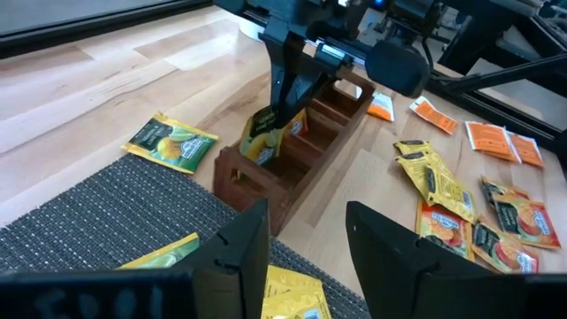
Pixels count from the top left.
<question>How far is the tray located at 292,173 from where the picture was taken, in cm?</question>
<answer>~32.0 cm</answer>
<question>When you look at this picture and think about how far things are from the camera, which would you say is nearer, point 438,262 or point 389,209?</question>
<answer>Point 438,262</answer>
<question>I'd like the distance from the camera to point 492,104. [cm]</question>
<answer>~59.7 cm</answer>
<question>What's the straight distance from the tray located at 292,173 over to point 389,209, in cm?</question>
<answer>~12.0 cm</answer>
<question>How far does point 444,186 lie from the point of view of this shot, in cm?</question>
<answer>~36.2 cm</answer>
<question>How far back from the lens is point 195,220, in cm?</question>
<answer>~25.9 cm</answer>
